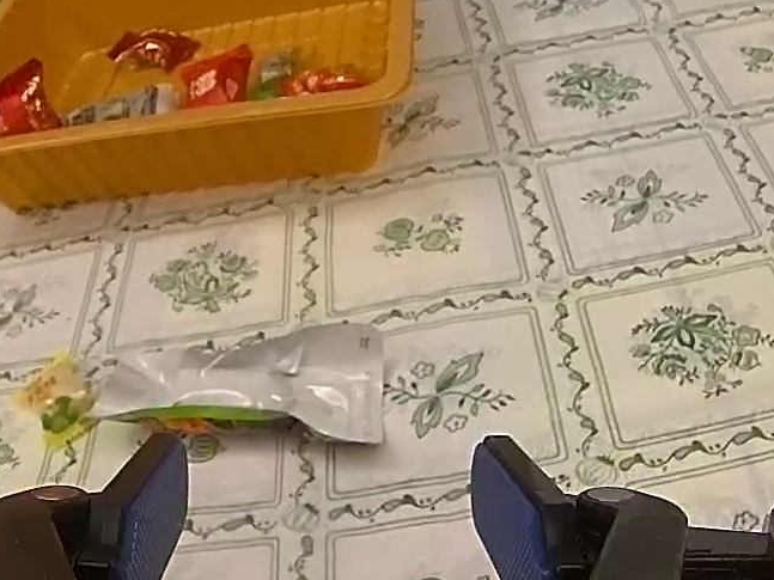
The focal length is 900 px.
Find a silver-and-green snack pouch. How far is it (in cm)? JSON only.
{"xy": [267, 385], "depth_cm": 32.1}
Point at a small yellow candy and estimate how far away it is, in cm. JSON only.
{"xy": [54, 401], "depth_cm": 35.1}
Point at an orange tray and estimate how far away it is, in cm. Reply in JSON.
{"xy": [213, 162], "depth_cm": 42.8}
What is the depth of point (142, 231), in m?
0.440
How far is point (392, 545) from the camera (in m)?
0.282
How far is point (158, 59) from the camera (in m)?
0.539
